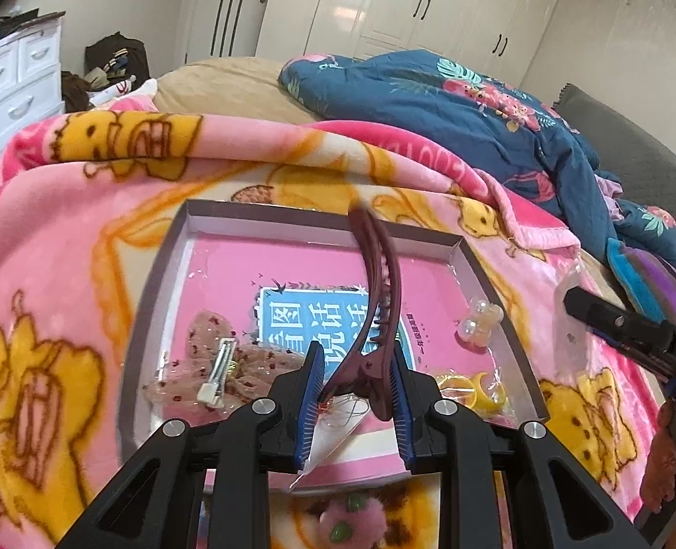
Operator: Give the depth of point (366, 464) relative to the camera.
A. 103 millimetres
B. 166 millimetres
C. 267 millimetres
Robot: B.
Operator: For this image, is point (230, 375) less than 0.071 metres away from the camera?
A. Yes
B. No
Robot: B.
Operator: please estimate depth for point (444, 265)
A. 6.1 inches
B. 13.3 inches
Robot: B.
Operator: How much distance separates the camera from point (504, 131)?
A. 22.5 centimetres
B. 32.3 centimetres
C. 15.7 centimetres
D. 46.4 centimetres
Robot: D.
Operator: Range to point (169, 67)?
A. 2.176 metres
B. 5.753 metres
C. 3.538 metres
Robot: A.
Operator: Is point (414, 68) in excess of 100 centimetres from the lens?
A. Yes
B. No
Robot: B.
